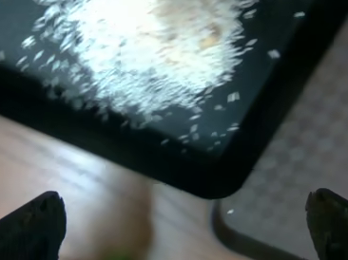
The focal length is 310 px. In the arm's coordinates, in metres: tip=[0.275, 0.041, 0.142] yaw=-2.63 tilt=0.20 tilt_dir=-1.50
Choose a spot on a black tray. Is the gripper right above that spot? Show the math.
Black tray: at (286, 87)
Spot straight below the gripper: (167, 87)
Offset right in the picture ≈ 0.087 m
Offset up in the picture ≈ 0.004 m
Picture right, in the arm's axes = (cos(yaw), sin(yaw)) = (cos(-2.63), sin(-2.63)) = (-0.872, -0.490)
Picture up, in the arm's axes = (-sin(yaw), cos(yaw)) = (0.490, -0.872)
Move = offset right × picture right + offset up × picture up = 0.087 × (-0.872, -0.490) + 0.004 × (0.490, -0.872) = (-0.074, -0.046) m
New position = tip + move = (0.275, 0.041) + (-0.074, -0.046) = (0.201, -0.005) m
Distance to move = √((-0.074)² + (-0.046)²) = 0.087 m
Lined up (within 0.02 m)? 0.087 ≥ 0.02, so no
